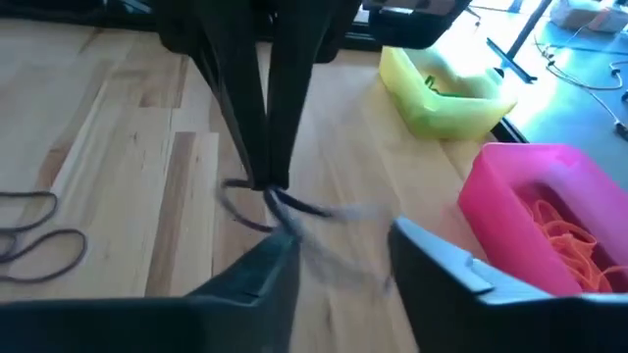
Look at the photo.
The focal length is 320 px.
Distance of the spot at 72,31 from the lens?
17 in or so.
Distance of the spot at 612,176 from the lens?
75 in or so.
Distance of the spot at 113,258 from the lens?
9 in or so.
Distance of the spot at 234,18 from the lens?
4 in or so.
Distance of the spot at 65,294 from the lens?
8 in or so.
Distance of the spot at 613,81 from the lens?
113 in or so.
